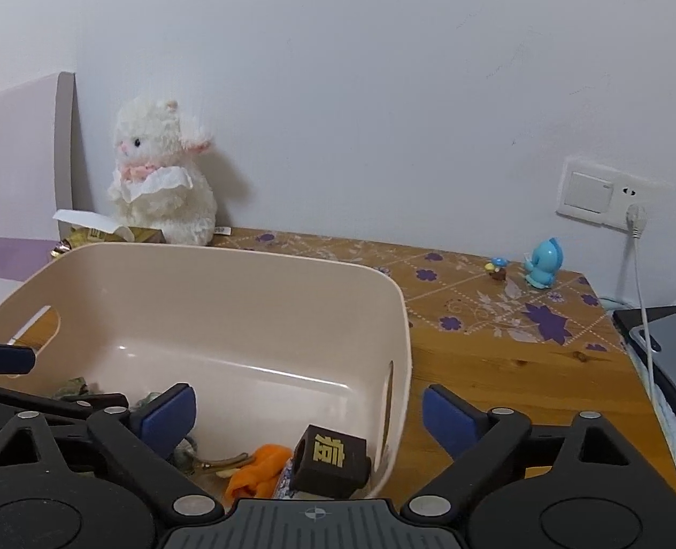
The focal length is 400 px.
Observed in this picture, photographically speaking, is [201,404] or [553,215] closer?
[201,404]

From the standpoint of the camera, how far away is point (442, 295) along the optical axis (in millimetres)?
491

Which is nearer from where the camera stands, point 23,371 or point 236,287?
point 23,371

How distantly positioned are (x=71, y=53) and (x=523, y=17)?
2.321 feet

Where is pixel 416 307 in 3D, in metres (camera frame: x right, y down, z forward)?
(0.093, 0.039, 0.467)

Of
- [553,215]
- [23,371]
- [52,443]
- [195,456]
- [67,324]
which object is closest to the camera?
[52,443]

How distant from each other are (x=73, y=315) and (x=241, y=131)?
360mm

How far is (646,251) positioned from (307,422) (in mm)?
618

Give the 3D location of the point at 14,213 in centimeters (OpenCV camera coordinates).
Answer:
(-60.4, -12.8, 56.8)

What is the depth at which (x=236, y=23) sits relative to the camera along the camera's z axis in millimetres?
472

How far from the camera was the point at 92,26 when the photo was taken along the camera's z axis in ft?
1.56

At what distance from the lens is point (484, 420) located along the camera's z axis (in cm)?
9.7

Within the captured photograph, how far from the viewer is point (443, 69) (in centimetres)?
47.2

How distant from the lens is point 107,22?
0.47 m

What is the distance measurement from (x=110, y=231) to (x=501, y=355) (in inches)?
17.65

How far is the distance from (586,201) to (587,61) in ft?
0.69

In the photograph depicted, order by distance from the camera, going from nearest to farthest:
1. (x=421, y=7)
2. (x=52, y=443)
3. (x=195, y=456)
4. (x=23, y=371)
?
1. (x=52, y=443)
2. (x=23, y=371)
3. (x=195, y=456)
4. (x=421, y=7)

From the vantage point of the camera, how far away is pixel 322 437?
0.23 meters

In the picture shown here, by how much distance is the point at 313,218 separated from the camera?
2.002 ft

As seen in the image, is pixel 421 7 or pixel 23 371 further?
pixel 421 7

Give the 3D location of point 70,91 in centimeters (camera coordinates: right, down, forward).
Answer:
(-45.4, -32.7, 52.6)

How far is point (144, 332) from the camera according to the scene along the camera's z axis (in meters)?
0.36

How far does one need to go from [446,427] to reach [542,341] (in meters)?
0.37
